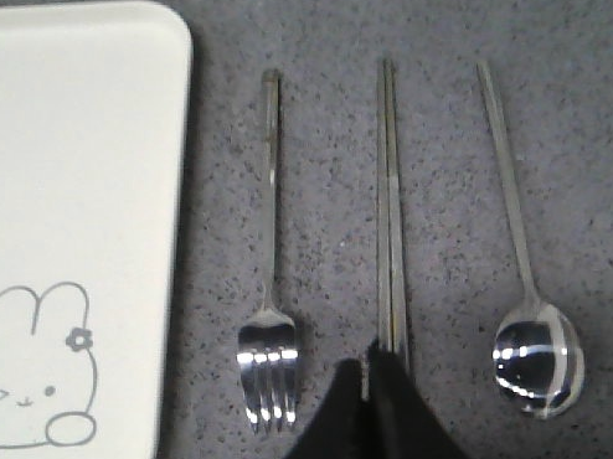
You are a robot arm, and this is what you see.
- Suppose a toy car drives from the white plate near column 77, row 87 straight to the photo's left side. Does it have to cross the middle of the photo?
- No
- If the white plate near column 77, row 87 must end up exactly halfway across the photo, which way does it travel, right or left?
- Right
